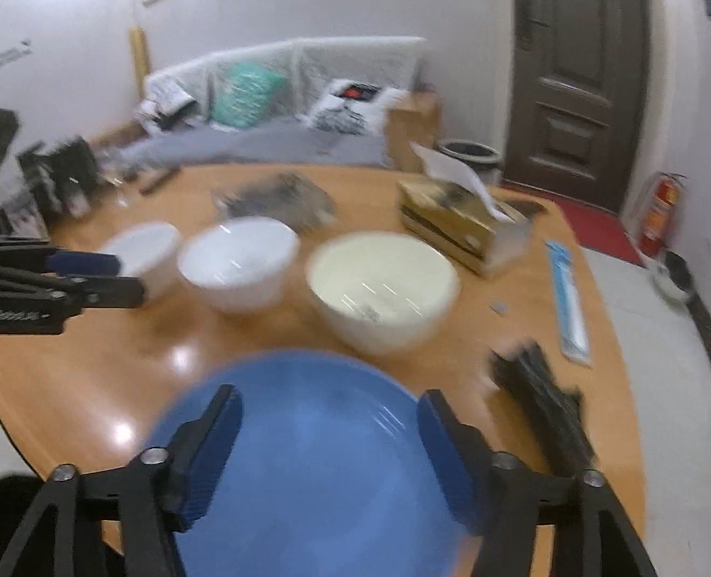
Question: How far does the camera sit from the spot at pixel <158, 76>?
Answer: 1.63 metres

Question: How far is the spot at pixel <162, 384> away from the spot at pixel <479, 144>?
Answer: 1.63 metres

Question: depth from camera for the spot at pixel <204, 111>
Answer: 1.71 metres

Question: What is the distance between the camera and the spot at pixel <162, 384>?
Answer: 0.26 metres

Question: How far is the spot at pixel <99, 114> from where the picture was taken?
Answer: 1.50 metres

